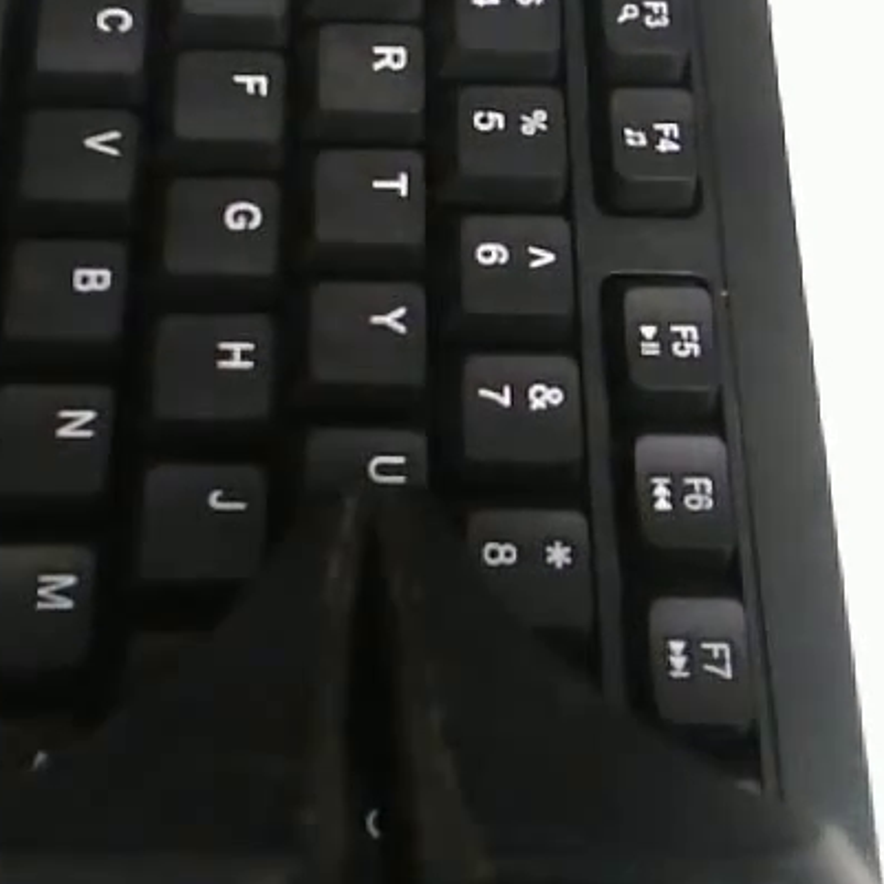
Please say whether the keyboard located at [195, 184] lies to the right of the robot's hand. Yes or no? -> No
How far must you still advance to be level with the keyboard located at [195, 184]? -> Approximately 0.038 m.
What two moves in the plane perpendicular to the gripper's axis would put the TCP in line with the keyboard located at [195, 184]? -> Left by 0.022 m / up by 0.041 m.
